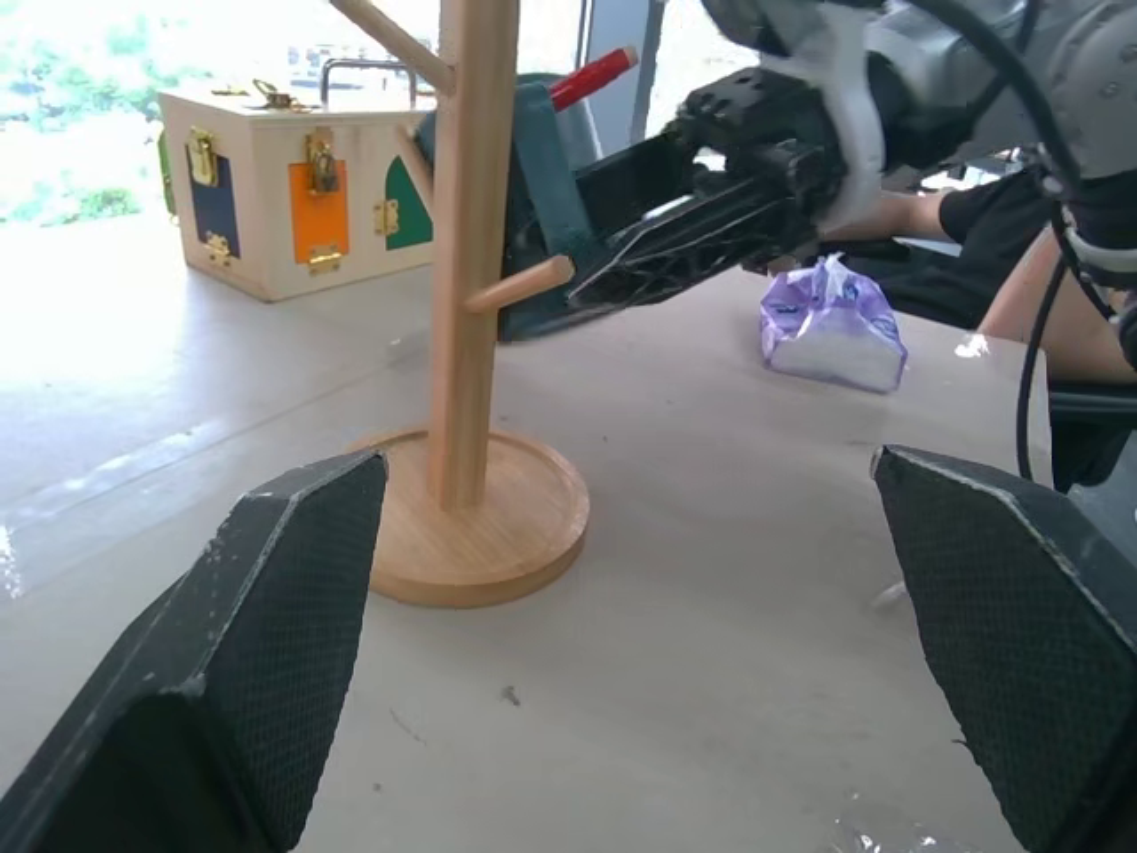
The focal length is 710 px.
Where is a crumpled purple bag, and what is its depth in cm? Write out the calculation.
Position in the image: (830, 326)
Opposite edges: (760, 304), (897, 333)
Apparent size = sqrt((897 - 760)**2 + (333 - 304)**2) = 140 px
Real size ~ 10.2 cm
Distance = focal length * real size / apparent size = 710 * 10.2 / 140 = 51.7 cm
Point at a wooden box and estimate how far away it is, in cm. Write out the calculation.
Position in the image: (286, 187)
Opposite edges: (296, 114), (296, 295)
Apparent size = 295 - 114 = 181 px
Real size ~ 12.5 cm
Distance = focal length * real size / apparent size = 710 * 12.5 / 181 = 49.0 cm
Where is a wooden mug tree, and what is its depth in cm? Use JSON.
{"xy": [471, 302], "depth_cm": 24.6}
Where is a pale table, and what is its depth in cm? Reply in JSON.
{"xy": [713, 589], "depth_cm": 29.1}
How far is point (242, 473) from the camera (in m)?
0.32
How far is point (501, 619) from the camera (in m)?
0.26
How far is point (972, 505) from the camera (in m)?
0.08
